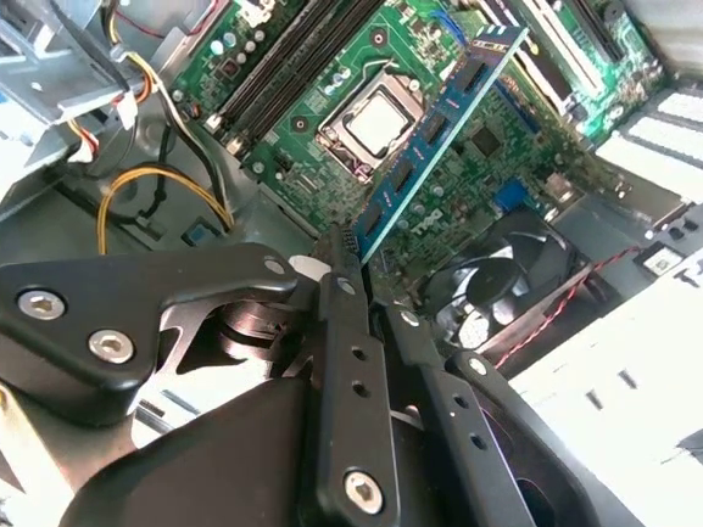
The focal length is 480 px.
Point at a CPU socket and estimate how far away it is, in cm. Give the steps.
Position in the image: (366, 130)
Edges: (337, 160), (412, 80)
Apparent size = √((412 − 337)² + (160 − 80)²) = 110 px
Real size ≈ 7.2 cm
Depth = focal length × real size / apparent size = 480 × 7.2 / 110 = 31.4 cm
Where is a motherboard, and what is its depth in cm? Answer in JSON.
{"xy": [314, 90], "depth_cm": 32.6}
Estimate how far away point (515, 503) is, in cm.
7.5
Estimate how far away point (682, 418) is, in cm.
49.4
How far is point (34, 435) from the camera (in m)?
0.069
